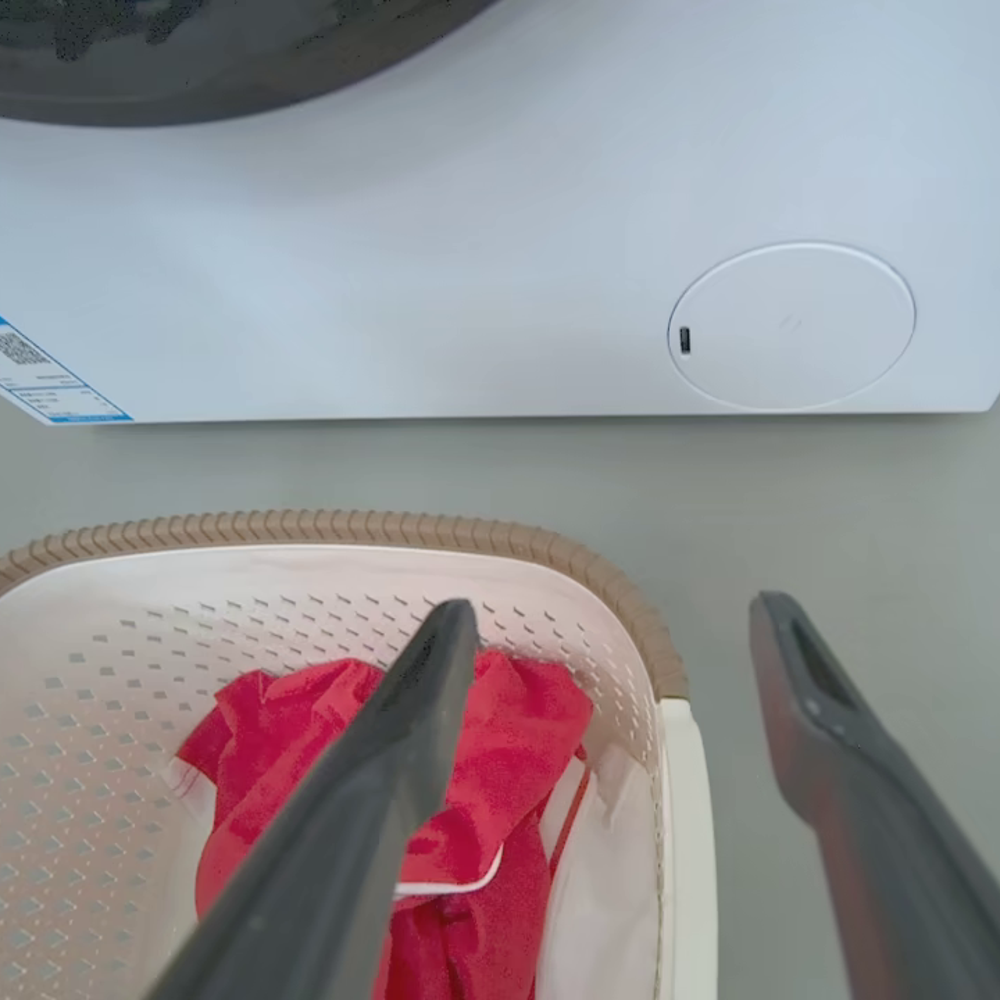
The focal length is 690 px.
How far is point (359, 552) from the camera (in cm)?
23.5
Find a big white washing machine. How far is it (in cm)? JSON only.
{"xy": [475, 252], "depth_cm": 25.8}
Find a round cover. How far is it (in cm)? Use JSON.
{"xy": [788, 328], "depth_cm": 27.9}
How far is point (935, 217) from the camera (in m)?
0.220
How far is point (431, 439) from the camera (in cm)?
41.5
